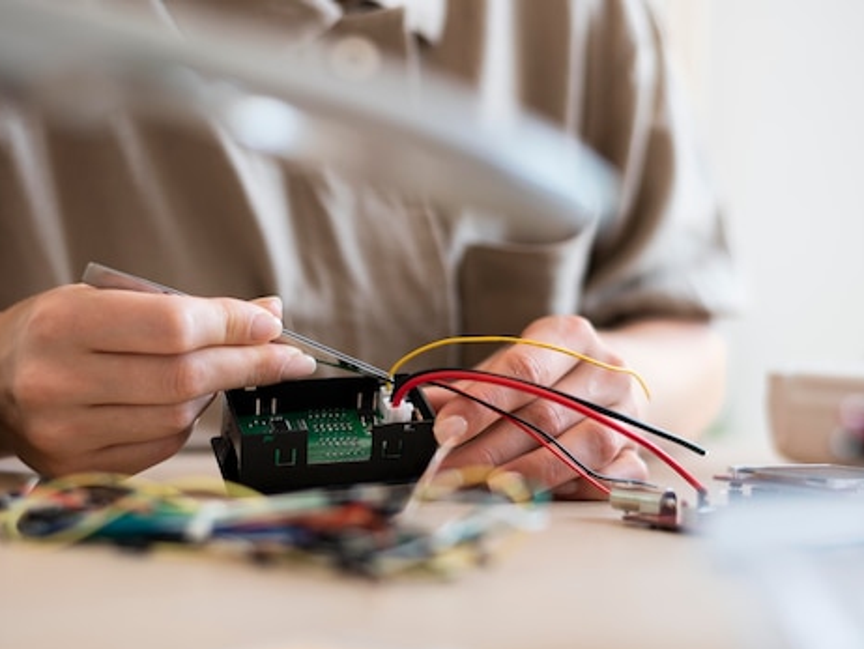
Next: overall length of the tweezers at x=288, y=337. around 12.6 cm
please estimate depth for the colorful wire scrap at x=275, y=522 The depth is 57.9 cm.
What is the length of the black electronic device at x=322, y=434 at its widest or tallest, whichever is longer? It's 8.1 cm long.
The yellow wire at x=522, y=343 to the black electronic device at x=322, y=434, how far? Close to 9.8 cm.
